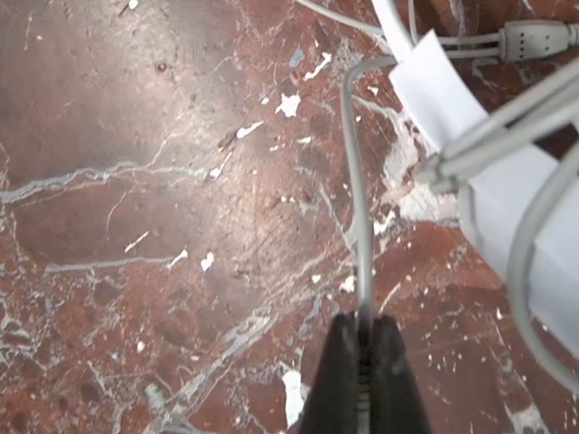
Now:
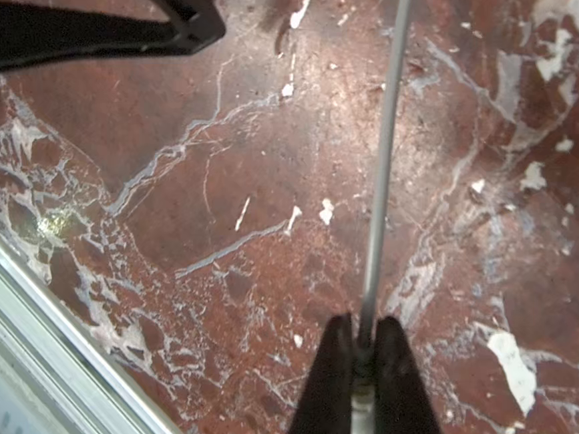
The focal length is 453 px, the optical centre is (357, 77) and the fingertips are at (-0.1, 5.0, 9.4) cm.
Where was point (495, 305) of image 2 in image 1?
[297, 353]
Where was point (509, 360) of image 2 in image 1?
[292, 390]
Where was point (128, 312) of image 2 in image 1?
out of view
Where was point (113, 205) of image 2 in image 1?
[7, 192]
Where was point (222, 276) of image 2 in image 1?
[93, 282]
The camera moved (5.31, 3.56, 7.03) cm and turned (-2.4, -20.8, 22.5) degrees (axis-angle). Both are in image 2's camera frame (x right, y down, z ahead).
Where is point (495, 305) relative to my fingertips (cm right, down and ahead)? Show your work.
Same point in image 1: (297, 353)
Lens distortion: small, but non-square pixels can throw off triangulation
Depth ~ 13.9 cm
Right of the camera ~ 4.2 cm
Down from the camera ~ 6.6 cm
From the fingertips = (right, down, depth) - fingertips = (4.2, 6.6, 13.9) - (-0.1, 5.0, 9.4) = (4.3, 1.6, 4.5) cm
If I closed now, would that point be between the fingertips? no
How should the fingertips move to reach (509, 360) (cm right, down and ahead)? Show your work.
Same point in image 1: (292, 390)
Lens distortion: small, but non-square pixels can throw off triangulation
Depth ~ 14.1 cm
Right of the camera ~ 4.8 cm
Down from the camera ~ 8.3 cm
From the fingertips = (right, down, depth) - fingertips = (4.8, 8.3, 14.1) - (-0.1, 5.0, 9.4) = (4.9, 3.3, 4.7) cm
If I closed now, would that point be between the fingertips? no
